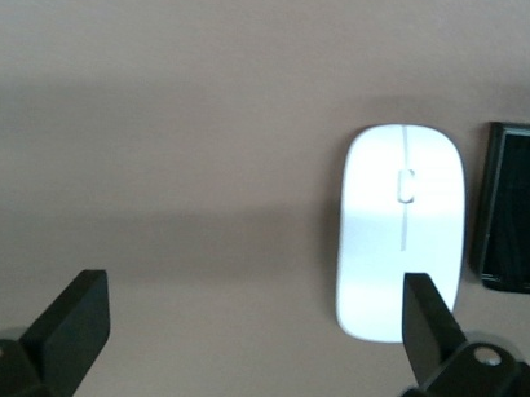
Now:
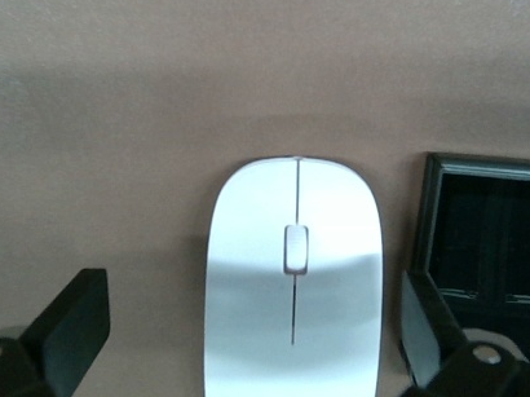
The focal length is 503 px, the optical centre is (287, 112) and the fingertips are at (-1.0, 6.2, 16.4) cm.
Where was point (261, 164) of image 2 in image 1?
[378, 129]
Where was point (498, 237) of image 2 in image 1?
out of view
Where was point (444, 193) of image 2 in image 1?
[506, 148]
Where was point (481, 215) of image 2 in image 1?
out of view
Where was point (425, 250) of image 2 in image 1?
[492, 190]
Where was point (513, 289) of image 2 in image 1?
out of view
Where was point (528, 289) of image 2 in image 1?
out of view
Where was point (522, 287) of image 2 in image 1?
out of view
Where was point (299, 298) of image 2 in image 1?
[408, 220]
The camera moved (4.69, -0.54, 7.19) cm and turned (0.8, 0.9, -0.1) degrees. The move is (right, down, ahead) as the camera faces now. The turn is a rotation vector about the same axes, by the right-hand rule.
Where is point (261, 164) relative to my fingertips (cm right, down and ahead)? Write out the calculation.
In image 1: (378, 129)
Lens distortion: small
Without the rotation = (378, 129) rotated by (-0.8, -0.9, 0.1) degrees = (370, 136)
Shift in x = 370 - 261 = 109 px
Pixels from centre = 370 - 287 = 83 px
Depth = (focal length × move right - pixels from centre × move ahead) / shift = (503 × 4.69 - 83 × 7.19) / 109 = (2359.07 - 596.77) / 109 = 1762.3 / 109 = 16.2 cm
Right of the camera = (x - centre x) × depth / focal length = (261 - 287) × 16.2 / 503 = -0.8 cm
Down from the camera = (y - centre y) × depth / focal length = (164 - 112) × 16.2 / 503 = 1.7 cm
From the fingertips = (right, down, depth) - fingertips = (-0.8, 1.7, 16.2) - (-1.0, 6.2, 16.4) = (0.2, -4.5, -0.2) cm
Would the fingertips close on that exact spot? no
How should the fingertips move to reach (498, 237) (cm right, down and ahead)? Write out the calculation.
In image 1: out of view, so can't triangulate
Depth ≈ 16.0 cm
Right of the camera = (x - centre x) × depth / focal length = (498 - 287) × 16.0 / 503 = 6.7 cm
Down from the camera = (y - centre y) × depth / focal length = (237 - 112) × 16.0 / 503 = 4.0 cm
From the fingertips = (right, down, depth) - fingertips = (6.7, 4.0, 16.0) - (-1.0, 6.2, 16.4) = (7.7, -2.2, -0.4) cm
Would the fingertips close on that exact spot? no
